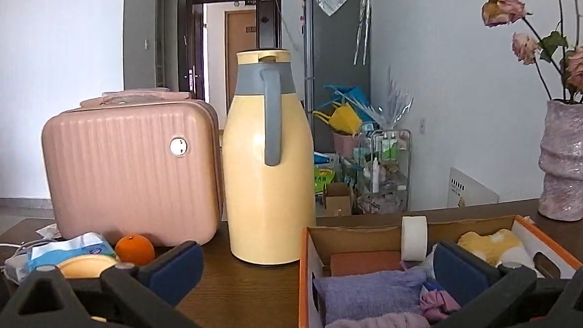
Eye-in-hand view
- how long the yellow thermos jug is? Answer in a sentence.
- That's around 12.0 inches.
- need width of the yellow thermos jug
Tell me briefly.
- Around 5.1 inches across.
